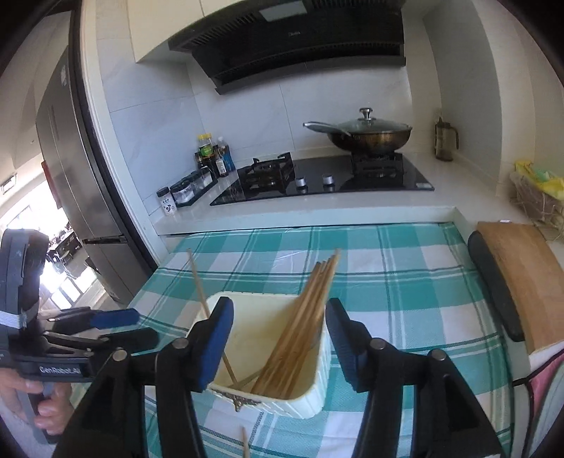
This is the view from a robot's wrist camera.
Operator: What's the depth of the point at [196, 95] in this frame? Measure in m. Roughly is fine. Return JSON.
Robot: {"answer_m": 0.94}
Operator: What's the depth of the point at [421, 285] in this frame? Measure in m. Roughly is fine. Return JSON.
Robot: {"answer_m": 0.35}
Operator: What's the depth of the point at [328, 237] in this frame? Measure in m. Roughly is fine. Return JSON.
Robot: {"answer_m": 0.53}
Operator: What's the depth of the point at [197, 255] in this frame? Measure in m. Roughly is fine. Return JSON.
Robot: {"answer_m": 0.61}
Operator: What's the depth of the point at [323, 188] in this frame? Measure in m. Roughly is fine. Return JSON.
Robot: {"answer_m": 0.64}
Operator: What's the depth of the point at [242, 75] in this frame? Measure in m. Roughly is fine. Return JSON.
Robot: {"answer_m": 0.76}
